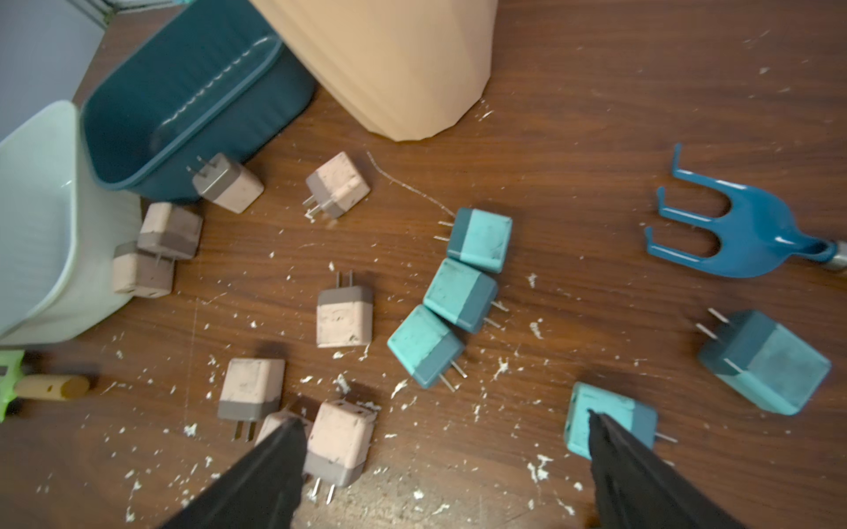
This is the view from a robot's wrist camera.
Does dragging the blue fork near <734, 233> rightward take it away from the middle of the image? yes
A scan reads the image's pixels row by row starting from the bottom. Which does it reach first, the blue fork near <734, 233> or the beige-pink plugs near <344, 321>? the beige-pink plugs
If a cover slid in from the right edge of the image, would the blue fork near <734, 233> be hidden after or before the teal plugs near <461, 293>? before
